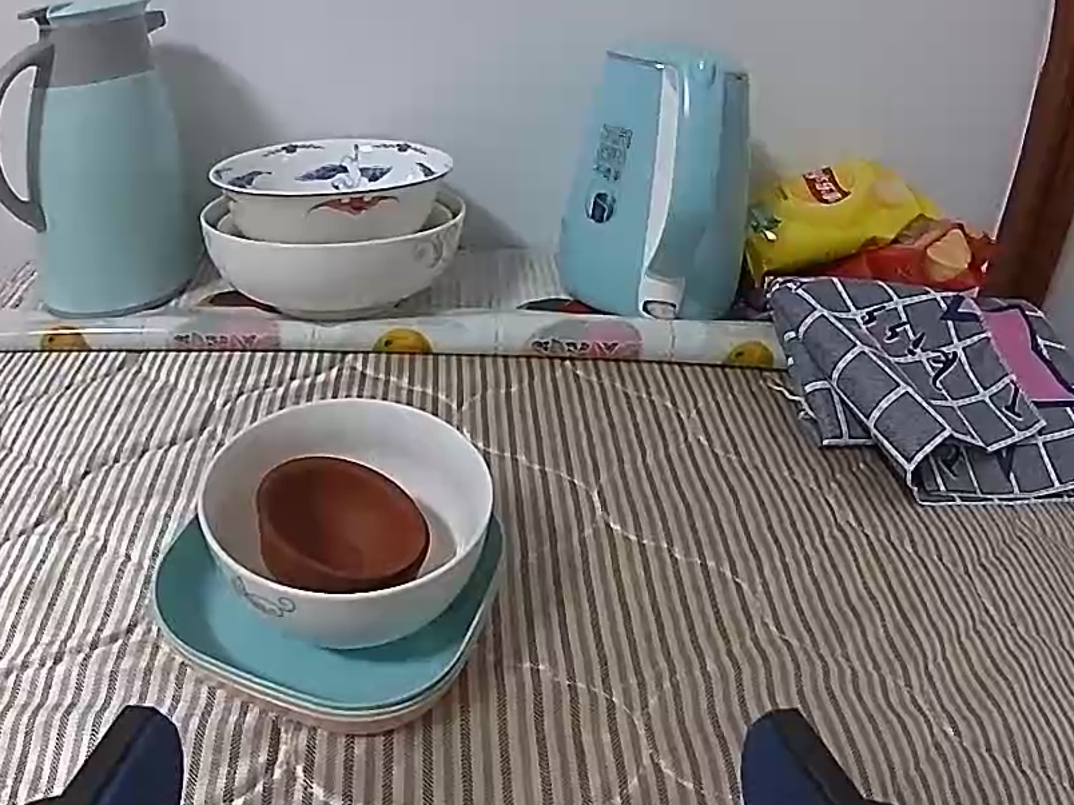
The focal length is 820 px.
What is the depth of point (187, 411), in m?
0.50
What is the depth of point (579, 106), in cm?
63.5
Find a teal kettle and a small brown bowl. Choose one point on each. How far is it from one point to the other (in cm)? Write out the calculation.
Teal kettle: at (108, 207), depth ≈ 53.3 cm
Small brown bowl: at (338, 526), depth ≈ 34.7 cm
Difference in the image plane ≈ 30.4 cm
Depth difference = 53.3 − 34.7 = 18.6 cm
Distance = √(difference in the image plane² + depth difference²) = √(30.4² + 18.6²) = 35.6 cm
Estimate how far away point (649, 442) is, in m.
0.50
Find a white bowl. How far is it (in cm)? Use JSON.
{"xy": [412, 447], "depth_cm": 37.0}
